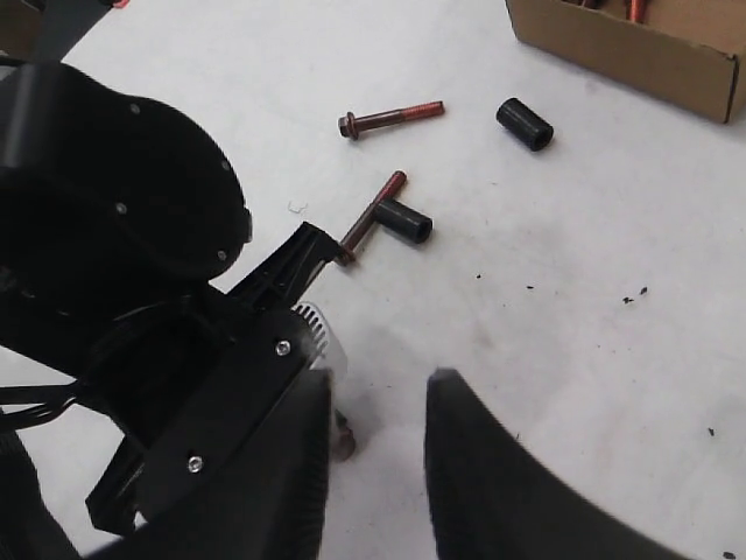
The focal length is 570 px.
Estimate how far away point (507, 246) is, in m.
0.334
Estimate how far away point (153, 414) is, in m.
0.184
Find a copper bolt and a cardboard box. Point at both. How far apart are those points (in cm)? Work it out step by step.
Copper bolt: pixel (353, 125), depth ≈ 40.3 cm
Cardboard box: pixel (682, 57), depth ≈ 29.8 cm
Difference in the image plane ≈ 17.5 cm
Depth difference = 40.3 − 29.8 = 10.5 cm
Distance = √(difference in the image plane² + depth difference²) = √(17.5² + 10.5²) = 20.4 cm
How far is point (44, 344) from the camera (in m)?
0.179
